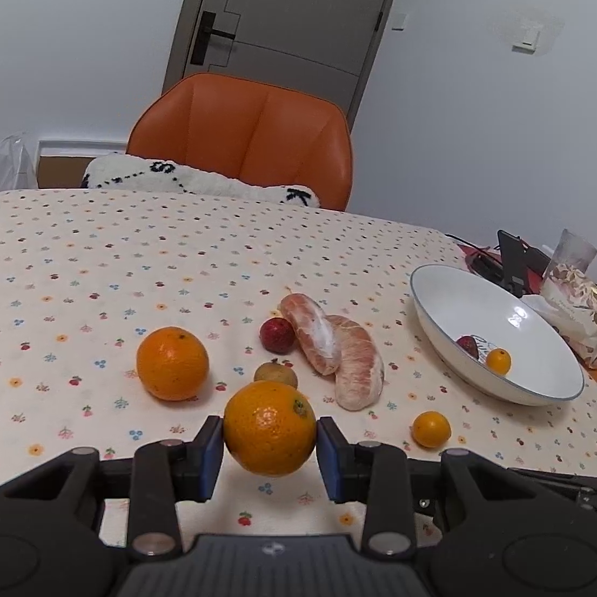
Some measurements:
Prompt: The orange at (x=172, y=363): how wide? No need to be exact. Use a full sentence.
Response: In reality, the orange at (x=172, y=363) is 4 cm wide.

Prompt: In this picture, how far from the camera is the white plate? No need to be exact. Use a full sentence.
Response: The estimated depth of the white plate from the camera is 40 cm.

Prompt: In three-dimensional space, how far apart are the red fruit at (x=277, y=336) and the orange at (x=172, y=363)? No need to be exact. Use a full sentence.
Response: The real-world distance between the red fruit at (x=277, y=336) and the orange at (x=172, y=363) is approximately 9 cm.

